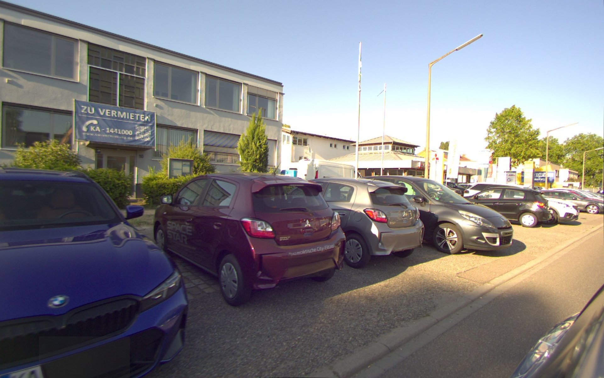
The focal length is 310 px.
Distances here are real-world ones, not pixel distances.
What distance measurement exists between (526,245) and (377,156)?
3190cm

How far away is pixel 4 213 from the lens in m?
3.39

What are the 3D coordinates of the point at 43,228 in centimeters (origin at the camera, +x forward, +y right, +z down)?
(254, -207, 34)

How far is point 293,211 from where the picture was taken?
12.0ft

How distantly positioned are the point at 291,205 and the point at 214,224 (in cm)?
100

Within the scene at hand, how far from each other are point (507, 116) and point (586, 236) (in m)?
50.3

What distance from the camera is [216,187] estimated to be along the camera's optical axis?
4320 millimetres

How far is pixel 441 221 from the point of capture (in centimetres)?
717

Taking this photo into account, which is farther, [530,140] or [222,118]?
[530,140]

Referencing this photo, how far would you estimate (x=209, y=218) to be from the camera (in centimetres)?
401

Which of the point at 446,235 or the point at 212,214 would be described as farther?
the point at 446,235

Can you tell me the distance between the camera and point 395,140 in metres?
40.3

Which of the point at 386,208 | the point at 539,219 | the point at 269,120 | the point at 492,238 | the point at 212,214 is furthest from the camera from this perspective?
the point at 269,120

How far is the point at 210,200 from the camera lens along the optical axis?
423 centimetres

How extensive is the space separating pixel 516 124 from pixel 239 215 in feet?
197

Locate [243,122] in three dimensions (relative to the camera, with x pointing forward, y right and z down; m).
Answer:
(19.70, -3.42, -3.80)

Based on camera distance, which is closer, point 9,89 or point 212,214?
point 212,214

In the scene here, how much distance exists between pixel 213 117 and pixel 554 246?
16.4 metres

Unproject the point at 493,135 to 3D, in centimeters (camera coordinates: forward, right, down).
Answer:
(5481, 3435, -840)

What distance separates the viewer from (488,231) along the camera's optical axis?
250 inches

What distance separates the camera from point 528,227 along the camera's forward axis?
38.1ft

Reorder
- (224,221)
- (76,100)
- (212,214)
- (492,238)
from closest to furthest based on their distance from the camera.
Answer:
1. (224,221)
2. (212,214)
3. (492,238)
4. (76,100)

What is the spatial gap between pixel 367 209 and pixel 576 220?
15.8 meters
